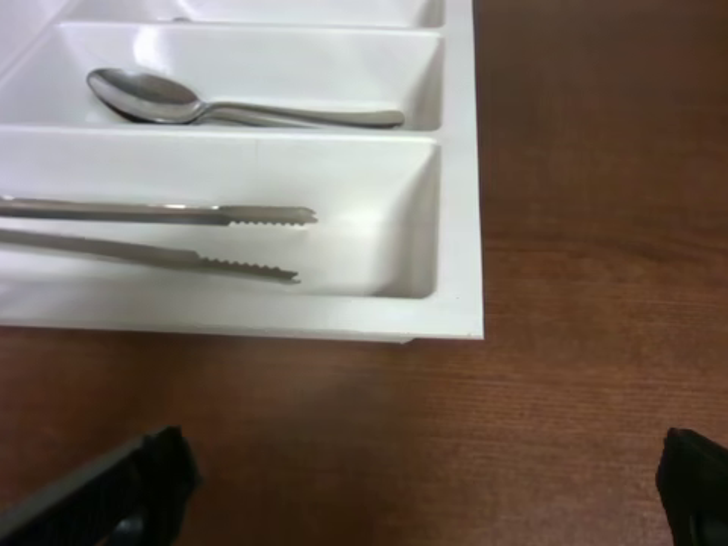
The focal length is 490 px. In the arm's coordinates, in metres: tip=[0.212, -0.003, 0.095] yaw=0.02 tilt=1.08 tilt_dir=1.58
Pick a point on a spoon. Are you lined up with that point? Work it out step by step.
Spoon: pixel (146, 97)
Going straight down, the gripper lands at: (415, 542)
Gap right in the image ≈ -0.166 m
Gap up in the image ≈ 0.232 m
Image right, in the arm's axes = (cos(yaw), sin(yaw)) = (cos(0.02), sin(0.02)) = (1.000, 0.020)
Image up, in the arm's axes = (-sin(yaw), cos(yaw)) = (-0.020, 1.000)
Move = gap right × image right + gap up × image up = -0.166 × (1.000, 0.020) + 0.232 × (-0.020, 1.000) = (-0.171, 0.229) m
Target = tip + move = (0.212, -0.003) + (-0.171, 0.229) = (0.041, 0.226) m
Length of the move = √((-0.171)² + 0.229²) = 0.286 m
Lined up (within 0.02 m)? 0.286 ≥ 0.02, so no
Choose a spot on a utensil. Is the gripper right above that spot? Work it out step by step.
Utensil: pixel (76, 210)
Going straight down, the gripper lands at: (415, 542)
Gap right in the image ≈ -0.182 m
Gap up in the image ≈ 0.152 m
Image right, in the arm's axes = (cos(yaw), sin(yaw)) = (cos(0.02), sin(0.02)) = (1.000, 0.020)
Image up, in the arm's axes = (-sin(yaw), cos(yaw)) = (-0.020, 1.000)
Move = gap right × image right + gap up × image up = -0.182 × (1.000, 0.020) + 0.152 × (-0.020, 1.000) = (-0.185, 0.148) m
Target = tip + move = (0.212, -0.003) + (-0.185, 0.148) = (0.027, 0.145) m
Length of the move = √((-0.185)² + 0.148²) = 0.237 m
Lined up (within 0.02 m)? 0.237 ≥ 0.02, so no
